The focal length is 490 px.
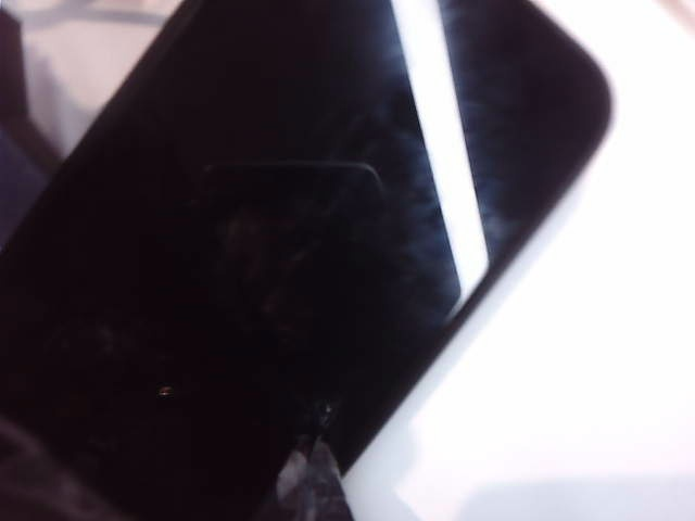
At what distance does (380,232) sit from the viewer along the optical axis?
10.7 cm

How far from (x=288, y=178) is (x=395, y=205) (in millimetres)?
24

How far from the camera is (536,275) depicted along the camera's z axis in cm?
10.9

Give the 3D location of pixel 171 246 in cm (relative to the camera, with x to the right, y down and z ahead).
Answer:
(-3.9, -0.3, 10.7)

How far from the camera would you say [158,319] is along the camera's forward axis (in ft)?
0.351

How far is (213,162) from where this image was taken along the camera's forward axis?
0.107 meters

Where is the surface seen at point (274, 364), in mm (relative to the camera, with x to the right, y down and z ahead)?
(-17, 23, 108)

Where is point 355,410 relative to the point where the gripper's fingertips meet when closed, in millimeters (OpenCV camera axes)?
(9, -4, 13)

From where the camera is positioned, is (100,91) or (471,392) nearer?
(471,392)

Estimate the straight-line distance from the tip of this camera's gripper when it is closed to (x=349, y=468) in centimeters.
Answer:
2.1

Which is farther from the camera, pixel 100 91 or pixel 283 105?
pixel 100 91

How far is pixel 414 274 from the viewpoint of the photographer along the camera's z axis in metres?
0.107

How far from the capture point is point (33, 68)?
6.15 inches

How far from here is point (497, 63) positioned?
106 millimetres

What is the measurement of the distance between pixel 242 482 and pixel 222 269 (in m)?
0.047

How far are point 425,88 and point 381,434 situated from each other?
0.078 meters

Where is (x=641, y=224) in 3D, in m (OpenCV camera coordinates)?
(0.060, -0.007, 0.104)

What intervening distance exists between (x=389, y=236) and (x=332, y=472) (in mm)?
48

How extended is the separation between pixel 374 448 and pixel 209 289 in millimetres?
52

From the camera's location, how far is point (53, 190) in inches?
4.04

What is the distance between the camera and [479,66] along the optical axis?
0.106m

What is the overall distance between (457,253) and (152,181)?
67mm

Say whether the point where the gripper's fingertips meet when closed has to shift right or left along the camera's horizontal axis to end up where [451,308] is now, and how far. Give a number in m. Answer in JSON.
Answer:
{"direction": "right", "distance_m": 0.030}

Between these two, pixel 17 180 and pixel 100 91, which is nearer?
pixel 17 180
